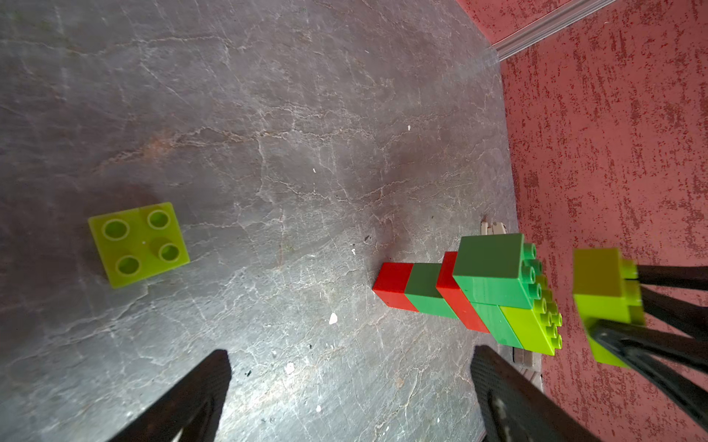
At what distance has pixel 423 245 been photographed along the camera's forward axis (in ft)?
1.06

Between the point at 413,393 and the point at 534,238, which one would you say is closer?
the point at 413,393

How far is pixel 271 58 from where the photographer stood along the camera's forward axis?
19.9cm

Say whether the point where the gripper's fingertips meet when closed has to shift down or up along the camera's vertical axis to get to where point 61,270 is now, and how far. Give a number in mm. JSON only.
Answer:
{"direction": "up", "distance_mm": 28}

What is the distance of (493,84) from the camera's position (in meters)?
0.60

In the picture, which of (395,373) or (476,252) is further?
(395,373)

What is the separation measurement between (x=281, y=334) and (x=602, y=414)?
0.79m

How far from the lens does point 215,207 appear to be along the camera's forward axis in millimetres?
161

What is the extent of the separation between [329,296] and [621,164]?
0.69 metres

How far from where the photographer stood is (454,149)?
0.42 metres

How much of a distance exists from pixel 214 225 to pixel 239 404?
109 millimetres

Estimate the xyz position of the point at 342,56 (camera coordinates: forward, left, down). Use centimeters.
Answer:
(25.5, 0.9, -15.6)

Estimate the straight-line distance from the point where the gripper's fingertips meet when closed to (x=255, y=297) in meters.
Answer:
0.10

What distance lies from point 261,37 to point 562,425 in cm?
25.5

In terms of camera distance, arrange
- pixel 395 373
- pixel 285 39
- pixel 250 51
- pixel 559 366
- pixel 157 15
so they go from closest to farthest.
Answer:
pixel 157 15, pixel 250 51, pixel 285 39, pixel 395 373, pixel 559 366

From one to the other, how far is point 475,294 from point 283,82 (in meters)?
0.21

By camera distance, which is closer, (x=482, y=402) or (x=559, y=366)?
(x=482, y=402)

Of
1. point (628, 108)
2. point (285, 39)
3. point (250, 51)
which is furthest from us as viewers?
point (628, 108)

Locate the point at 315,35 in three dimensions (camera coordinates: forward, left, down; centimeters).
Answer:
(23.2, 3.4, -16.1)

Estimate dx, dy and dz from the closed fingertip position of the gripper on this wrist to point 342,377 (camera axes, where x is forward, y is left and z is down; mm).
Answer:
(120, 8, 79)

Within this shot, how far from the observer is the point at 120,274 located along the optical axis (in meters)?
0.11

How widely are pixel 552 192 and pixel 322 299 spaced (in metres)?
0.67

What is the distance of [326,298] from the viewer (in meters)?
0.21

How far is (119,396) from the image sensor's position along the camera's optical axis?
0.403 ft

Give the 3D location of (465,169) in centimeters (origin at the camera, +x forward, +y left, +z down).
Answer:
(43.9, -20.1, -8.2)

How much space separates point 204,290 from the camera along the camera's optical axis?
15.2 centimetres

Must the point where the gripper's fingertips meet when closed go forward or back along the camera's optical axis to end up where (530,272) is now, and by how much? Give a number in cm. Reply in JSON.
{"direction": "forward", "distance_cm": 4.7}
